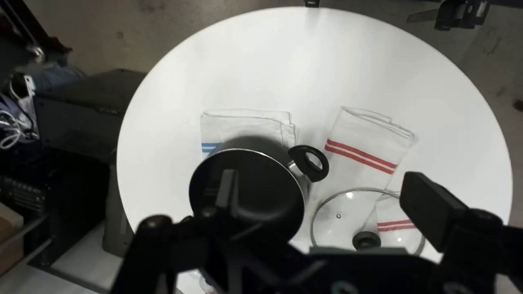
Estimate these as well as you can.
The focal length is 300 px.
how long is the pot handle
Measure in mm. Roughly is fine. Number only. 78
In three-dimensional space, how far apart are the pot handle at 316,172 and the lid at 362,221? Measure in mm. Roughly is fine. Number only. 236
